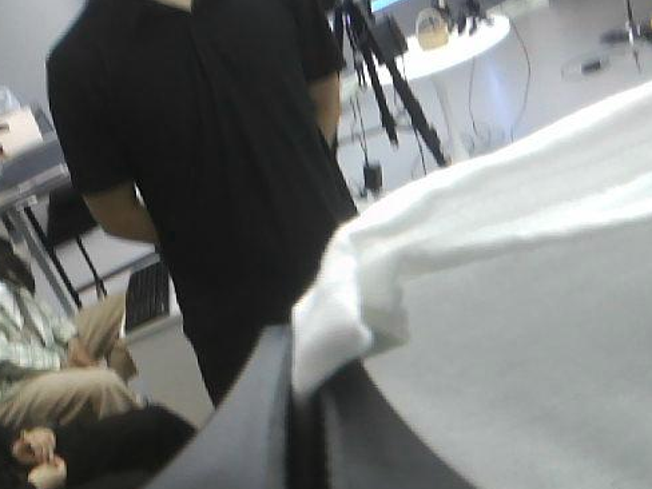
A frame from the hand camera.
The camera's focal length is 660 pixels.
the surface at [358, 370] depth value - 9.9 cm.
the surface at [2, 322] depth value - 203.8 cm.
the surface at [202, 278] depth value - 111.1 cm.
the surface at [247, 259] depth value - 107.8 cm.
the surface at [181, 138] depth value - 96.1 cm.
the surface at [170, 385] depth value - 209.9 cm.
